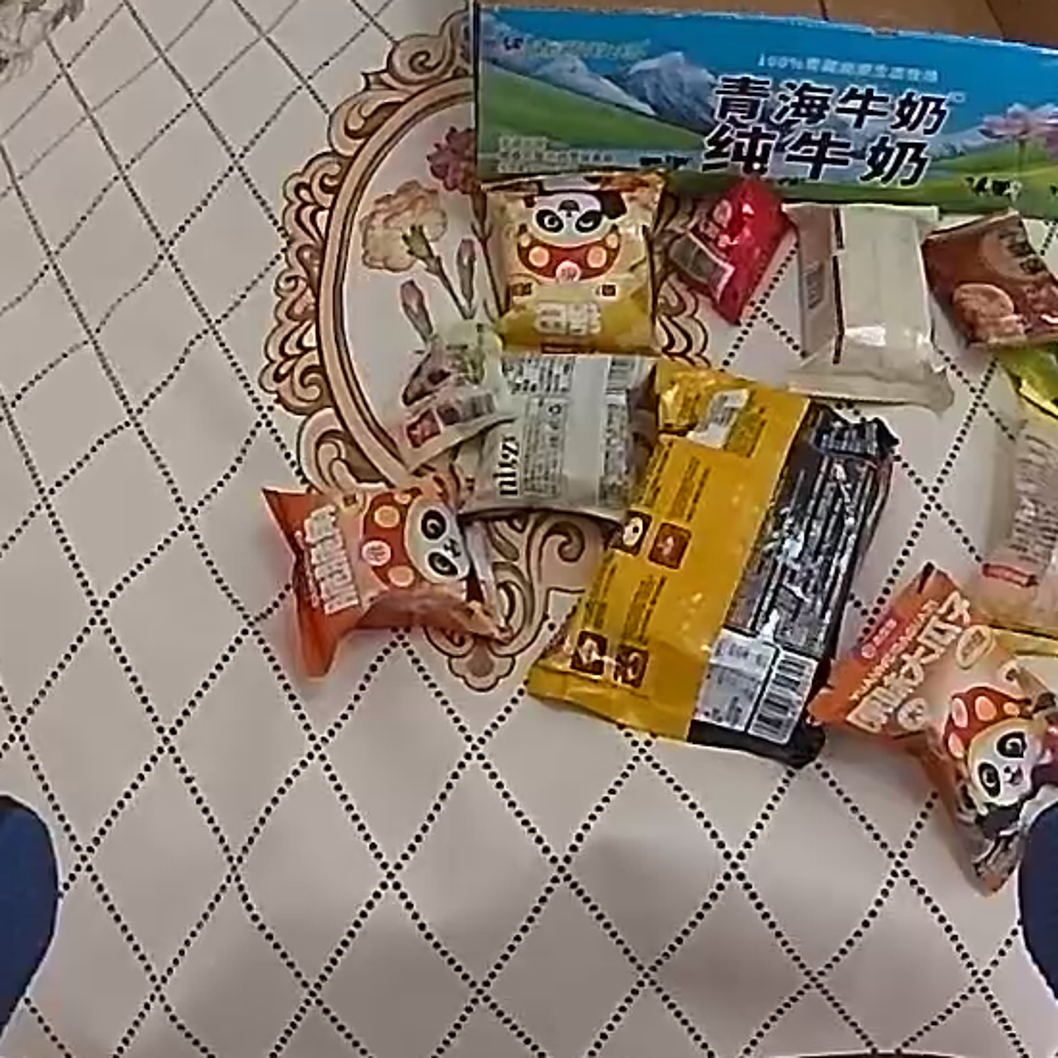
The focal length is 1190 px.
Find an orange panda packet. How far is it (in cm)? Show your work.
Position in the image: (368, 551)
Opposite edges: (294, 583), (468, 544)
Size in the image = sqrt((468 - 294)^2 + (583 - 544)^2) = 178 px
Real size ≈ 7.4 cm
Distance from the camera = focal length * real size / size in the image = 1190 * 7.4 / 178 = 49.5 cm
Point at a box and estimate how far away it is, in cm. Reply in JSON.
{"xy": [957, 49], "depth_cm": 48.4}
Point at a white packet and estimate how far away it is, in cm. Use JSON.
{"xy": [870, 343], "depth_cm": 51.2}
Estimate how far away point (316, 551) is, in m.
0.481
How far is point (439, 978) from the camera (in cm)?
43.8
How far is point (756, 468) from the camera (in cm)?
49.0
